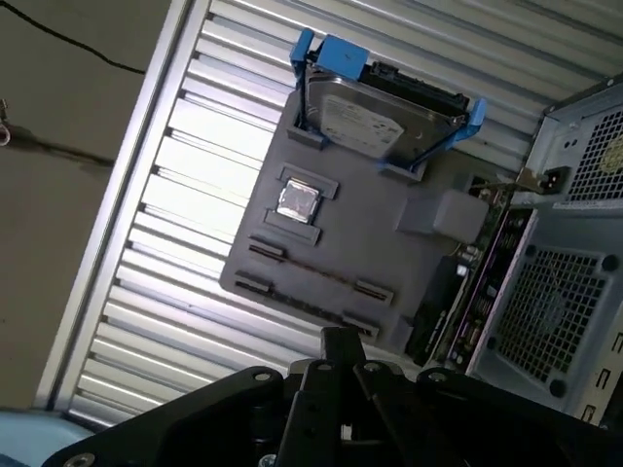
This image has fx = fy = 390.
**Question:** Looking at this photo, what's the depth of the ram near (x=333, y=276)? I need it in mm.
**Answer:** The ram near (x=333, y=276) sits about 371mm away.

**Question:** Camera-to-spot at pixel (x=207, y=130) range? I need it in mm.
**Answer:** It's 374mm away.

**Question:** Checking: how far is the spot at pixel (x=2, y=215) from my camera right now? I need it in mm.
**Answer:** I'd estimate 1166mm.

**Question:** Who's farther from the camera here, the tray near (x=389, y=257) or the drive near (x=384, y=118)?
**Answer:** The tray sits farther back.

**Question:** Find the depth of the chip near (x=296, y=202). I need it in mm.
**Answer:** About 359mm from the camera.

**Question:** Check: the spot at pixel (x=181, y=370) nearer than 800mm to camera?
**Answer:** Yep.

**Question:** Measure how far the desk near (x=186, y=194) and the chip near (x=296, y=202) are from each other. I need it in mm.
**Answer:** Around 111mm, point to point.

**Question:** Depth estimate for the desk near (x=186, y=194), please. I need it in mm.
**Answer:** Looks like 377mm.

